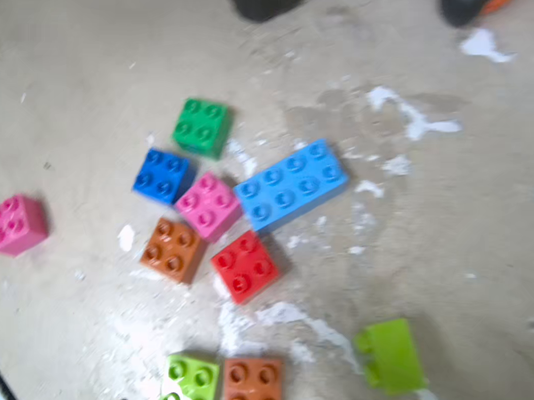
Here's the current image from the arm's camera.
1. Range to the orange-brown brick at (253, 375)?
7.6in
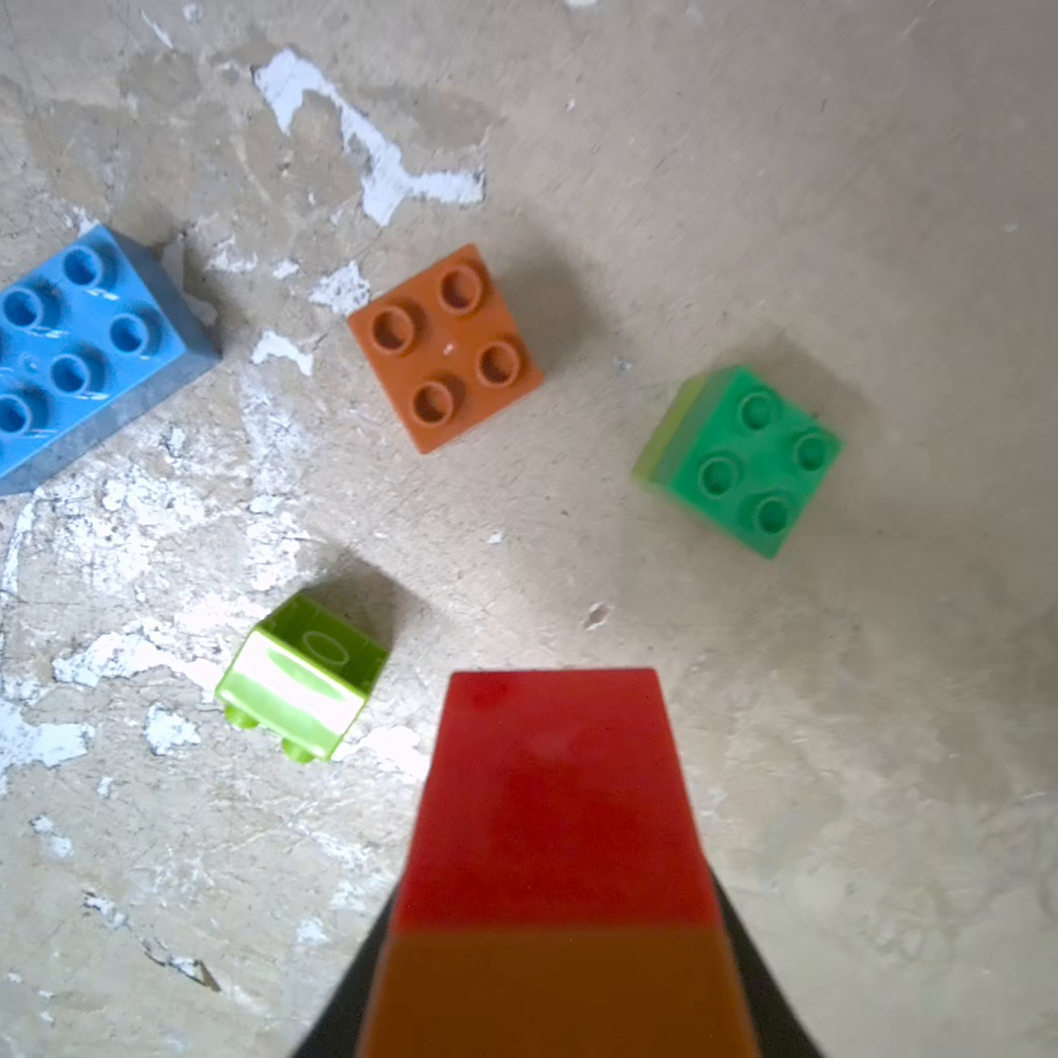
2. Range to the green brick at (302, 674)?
5.6in
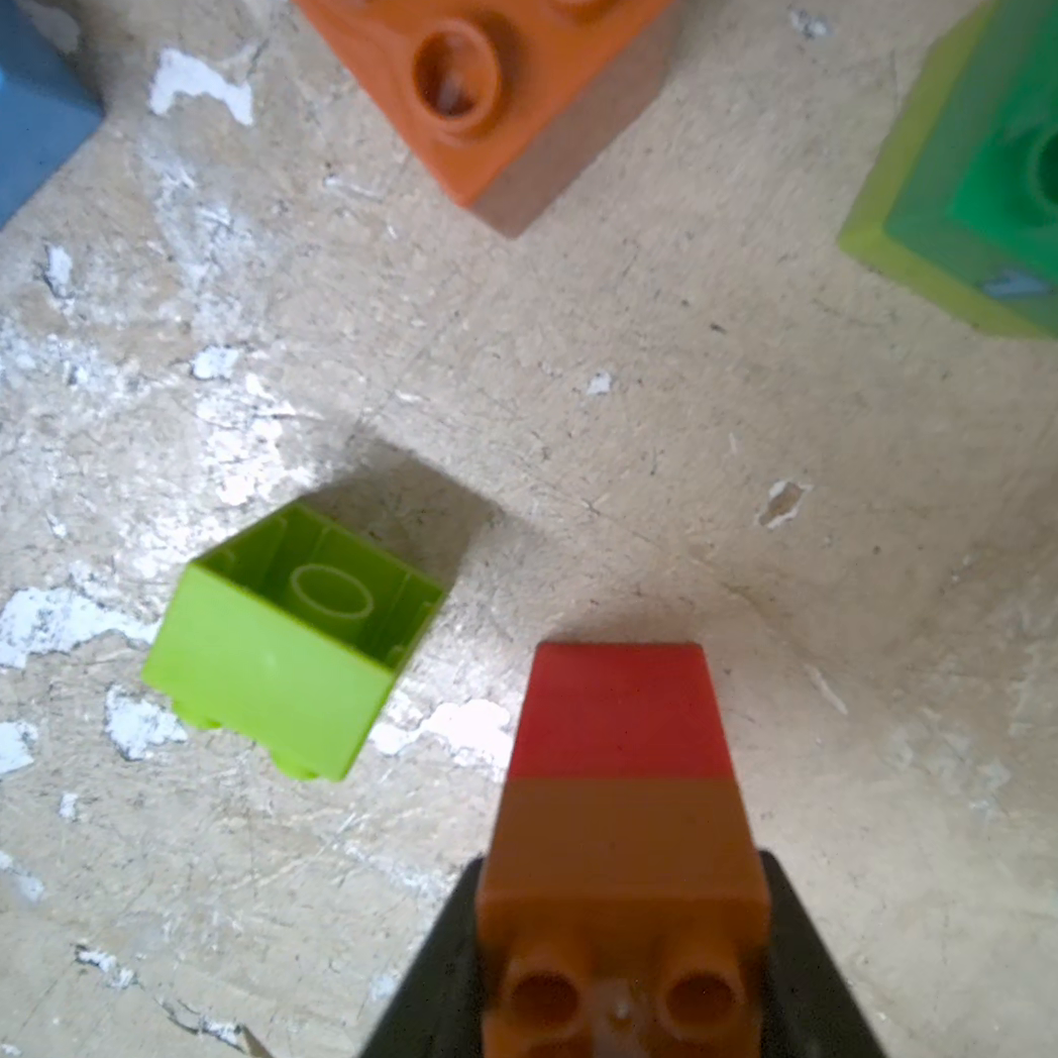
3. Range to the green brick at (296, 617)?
3.7in
